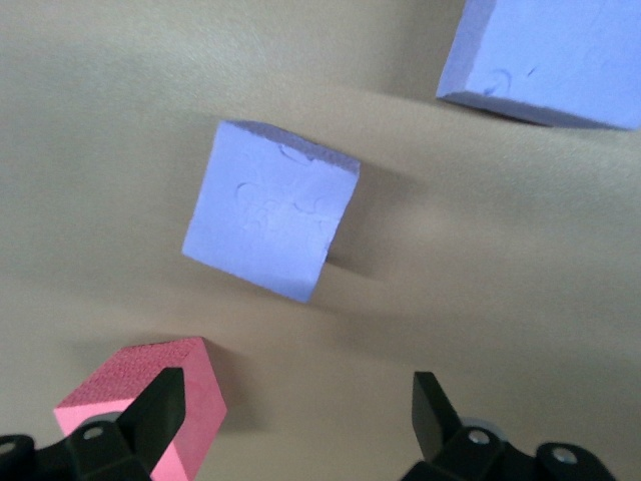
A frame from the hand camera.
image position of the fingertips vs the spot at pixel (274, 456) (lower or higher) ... higher
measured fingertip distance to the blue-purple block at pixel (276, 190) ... 3.3 inches
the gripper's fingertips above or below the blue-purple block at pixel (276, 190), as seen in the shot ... below
